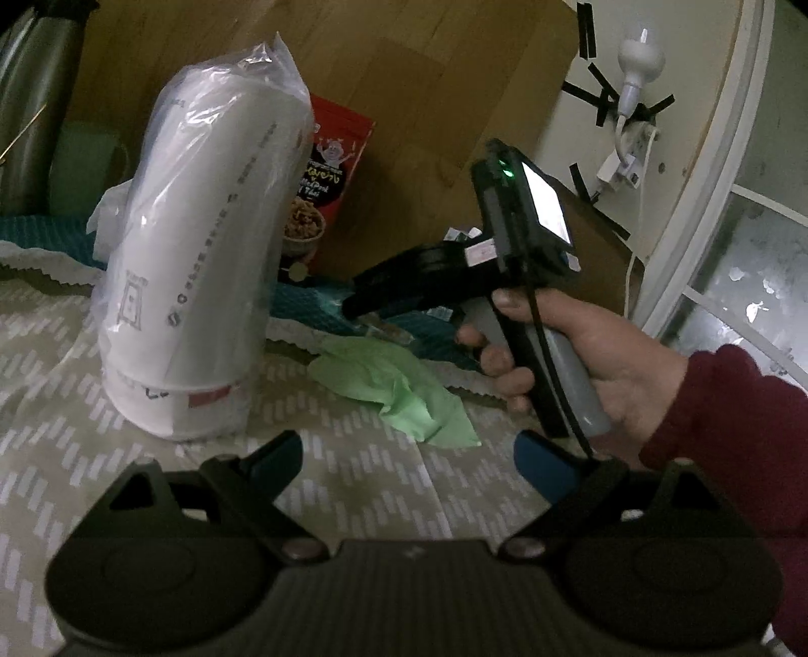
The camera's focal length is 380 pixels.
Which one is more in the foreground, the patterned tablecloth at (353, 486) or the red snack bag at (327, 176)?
The patterned tablecloth

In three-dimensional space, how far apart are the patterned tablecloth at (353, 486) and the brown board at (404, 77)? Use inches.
17.4 inches

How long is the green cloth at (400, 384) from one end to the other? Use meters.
0.132 meters

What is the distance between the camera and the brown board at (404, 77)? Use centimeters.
37.1 centimeters

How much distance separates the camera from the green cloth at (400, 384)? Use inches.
9.6 inches

